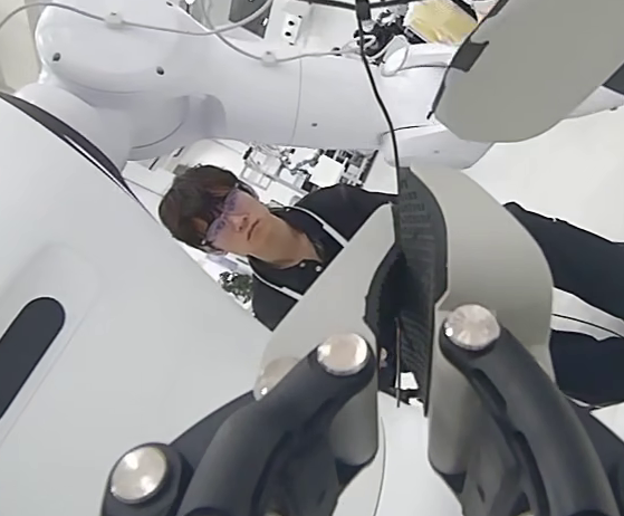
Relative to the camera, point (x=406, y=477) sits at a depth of 43.7 cm.
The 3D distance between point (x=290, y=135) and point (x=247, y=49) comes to 8.7 cm.
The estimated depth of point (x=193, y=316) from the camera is 37.9 cm.
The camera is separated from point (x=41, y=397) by 31.6 cm.
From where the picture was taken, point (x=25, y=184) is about 32.4 cm away.
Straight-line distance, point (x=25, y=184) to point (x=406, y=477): 33.2 cm.
